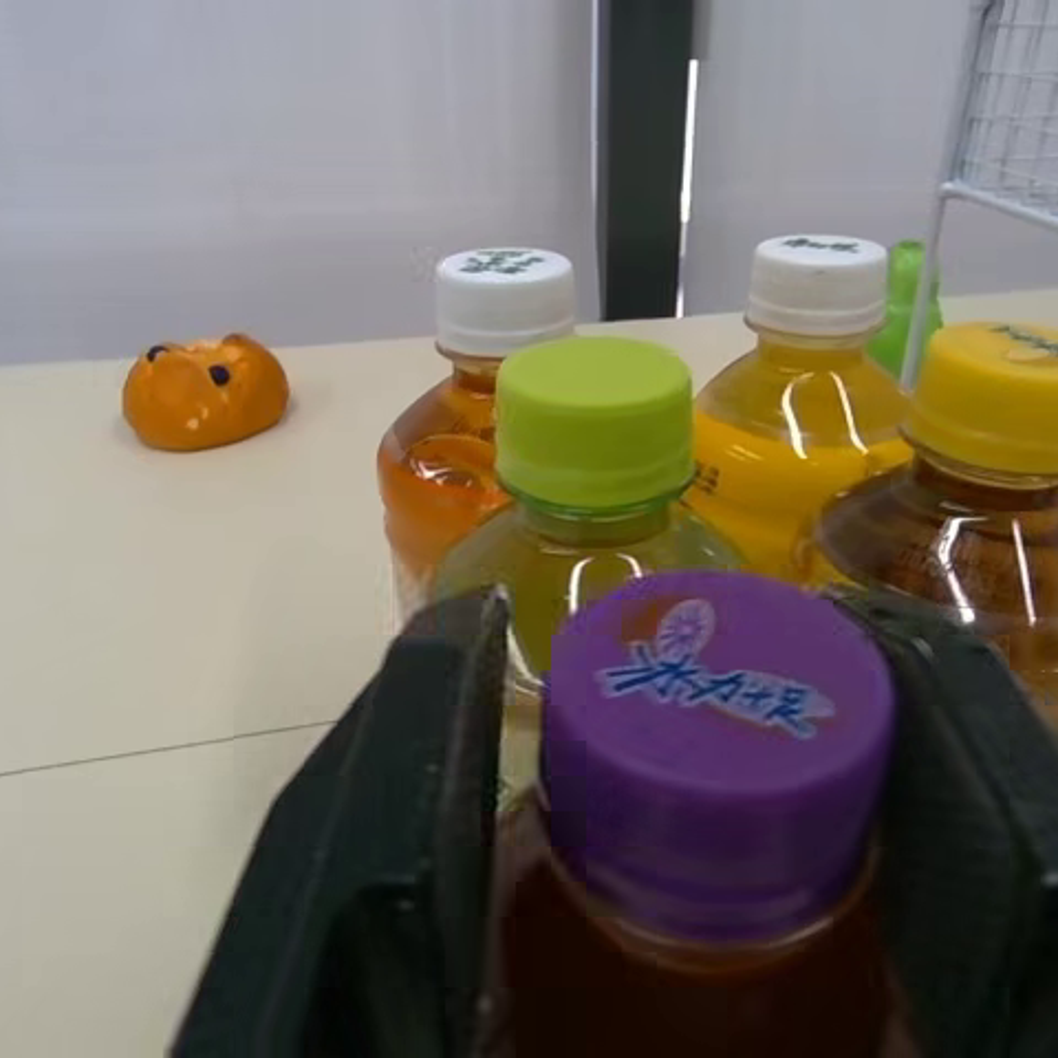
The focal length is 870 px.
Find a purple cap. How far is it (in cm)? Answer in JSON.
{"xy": [721, 710], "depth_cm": 7.2}
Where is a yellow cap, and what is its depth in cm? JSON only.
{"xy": [1010, 395], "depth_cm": 11.9}
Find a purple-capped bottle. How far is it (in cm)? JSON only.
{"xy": [686, 865], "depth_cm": 6.7}
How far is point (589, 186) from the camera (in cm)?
73.0
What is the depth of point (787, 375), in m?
0.196
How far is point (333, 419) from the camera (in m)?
0.496
